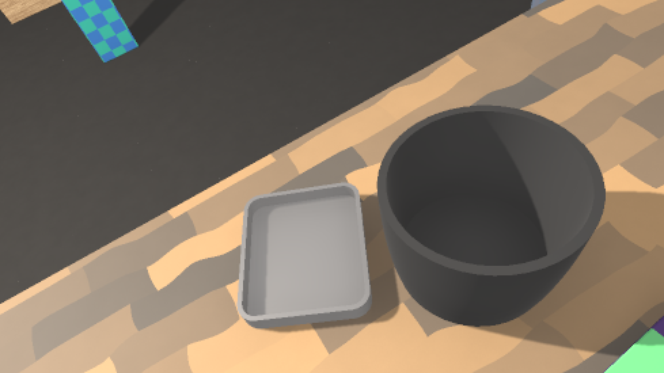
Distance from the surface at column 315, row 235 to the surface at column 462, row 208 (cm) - 10.3 cm
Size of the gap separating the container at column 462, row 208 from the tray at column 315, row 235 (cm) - 1.6 cm
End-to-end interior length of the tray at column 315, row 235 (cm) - 9.3 cm
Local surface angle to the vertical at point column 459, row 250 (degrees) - 90°
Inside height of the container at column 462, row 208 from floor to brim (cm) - 7.2 cm
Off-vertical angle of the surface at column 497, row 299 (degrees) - 3°
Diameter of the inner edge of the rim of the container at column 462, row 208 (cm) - 9.9 cm
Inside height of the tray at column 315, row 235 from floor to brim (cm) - 1.1 cm
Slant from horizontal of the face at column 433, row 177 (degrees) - 85°
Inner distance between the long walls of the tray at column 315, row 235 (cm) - 7.9 cm
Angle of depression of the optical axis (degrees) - 51°
